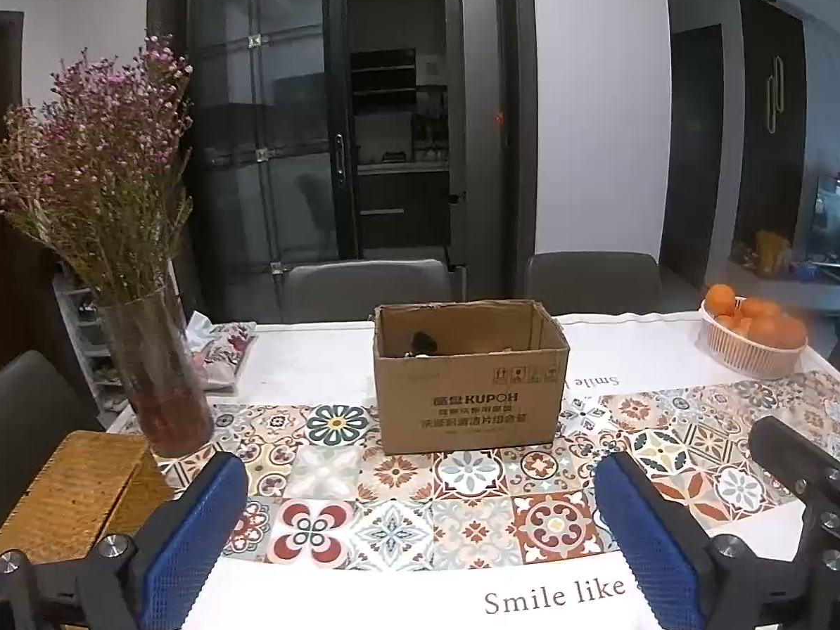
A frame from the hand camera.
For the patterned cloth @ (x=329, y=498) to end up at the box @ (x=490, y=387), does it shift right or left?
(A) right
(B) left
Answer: (A)
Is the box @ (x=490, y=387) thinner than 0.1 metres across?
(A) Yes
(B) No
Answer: (B)
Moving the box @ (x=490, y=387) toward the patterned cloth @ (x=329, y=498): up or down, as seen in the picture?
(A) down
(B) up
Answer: (A)
